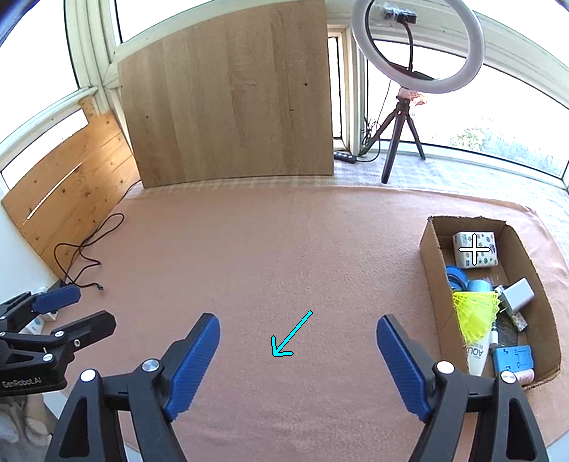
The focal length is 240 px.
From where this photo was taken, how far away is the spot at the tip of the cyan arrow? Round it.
roughly 26 cm

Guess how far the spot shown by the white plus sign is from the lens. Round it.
roughly 27 cm

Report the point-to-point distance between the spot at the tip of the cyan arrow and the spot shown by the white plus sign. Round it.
roughly 32 cm

